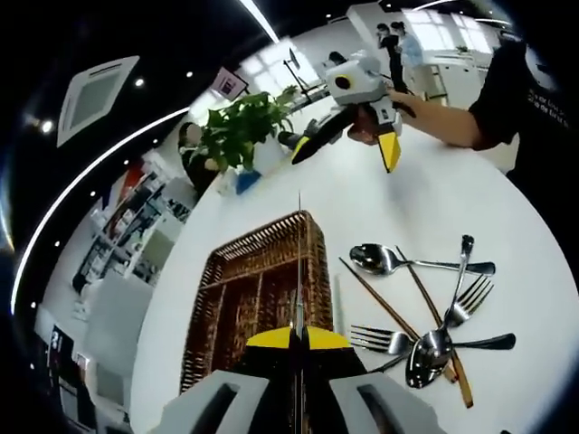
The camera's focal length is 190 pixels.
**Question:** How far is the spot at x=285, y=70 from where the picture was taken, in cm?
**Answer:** 311.2

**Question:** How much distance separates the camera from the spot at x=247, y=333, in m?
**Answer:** 0.261

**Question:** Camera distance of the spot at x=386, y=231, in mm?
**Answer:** 259

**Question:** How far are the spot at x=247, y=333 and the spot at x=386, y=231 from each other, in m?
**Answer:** 0.260

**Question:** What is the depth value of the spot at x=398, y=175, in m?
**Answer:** 0.318

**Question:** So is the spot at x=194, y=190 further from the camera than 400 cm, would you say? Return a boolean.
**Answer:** false

